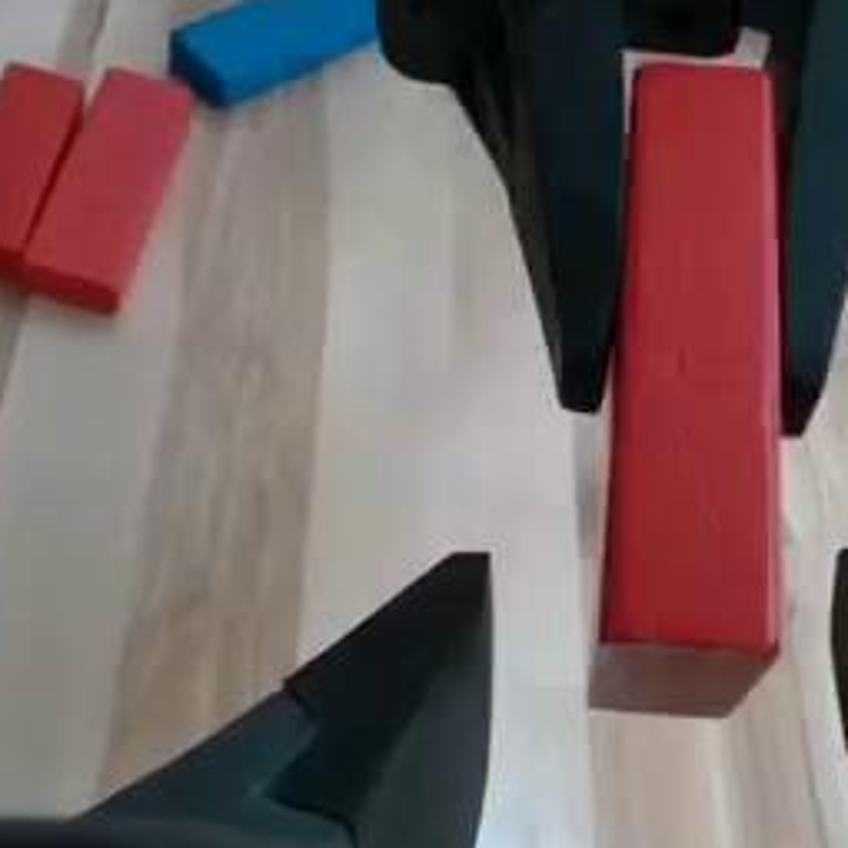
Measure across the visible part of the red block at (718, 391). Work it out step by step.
True size ≈ 1.4 cm
Edge pixels: (616, 384), (775, 396)
Size in the image = √((775 − 616)² + (396 − 384)²) = 159 px
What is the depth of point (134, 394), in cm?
32.4
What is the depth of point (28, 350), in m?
0.318
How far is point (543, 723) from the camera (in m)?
0.319
